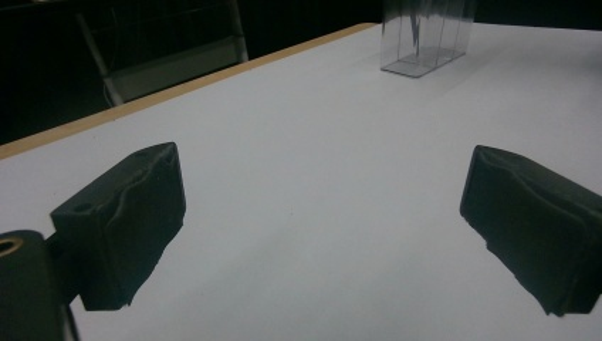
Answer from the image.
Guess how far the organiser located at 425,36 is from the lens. Maybe 14.3in.
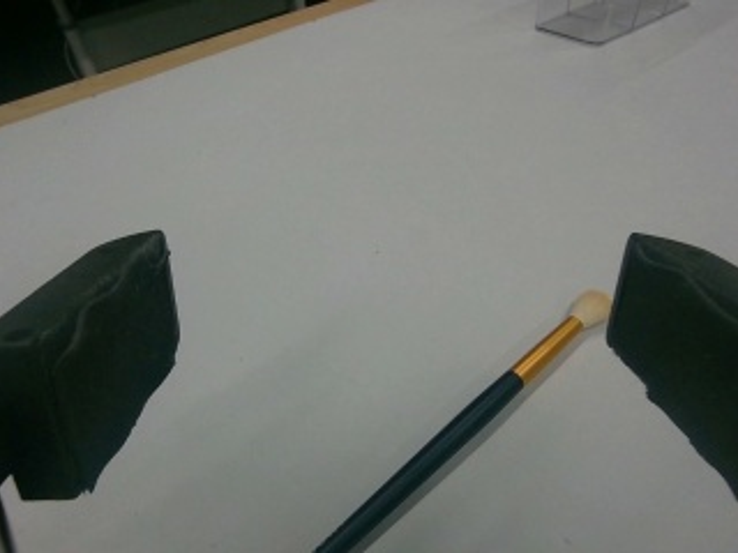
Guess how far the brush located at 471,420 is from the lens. Maybe 6.2in.
